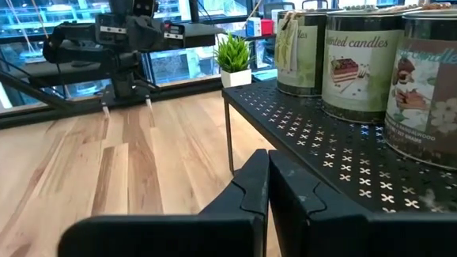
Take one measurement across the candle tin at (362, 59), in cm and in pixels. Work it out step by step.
Real size ≈ 8.7 cm
Endpoints: (357, 121), (366, 12)
Size in the image = √((366 − 357)² + (121 − 12)²) = 109 px
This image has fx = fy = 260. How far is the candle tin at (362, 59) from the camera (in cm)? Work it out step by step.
Distance from the camera = focal length × real size / size in the image = 260 × 8.7 / 109 = 20.8 cm
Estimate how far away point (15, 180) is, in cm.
40.2
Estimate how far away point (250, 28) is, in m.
2.498
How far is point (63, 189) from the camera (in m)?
0.377
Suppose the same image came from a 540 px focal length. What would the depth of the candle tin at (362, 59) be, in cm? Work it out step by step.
Distance from the camera = focal length × real size / size in the image = 540 × 8.7 / 109 = 43.1 cm
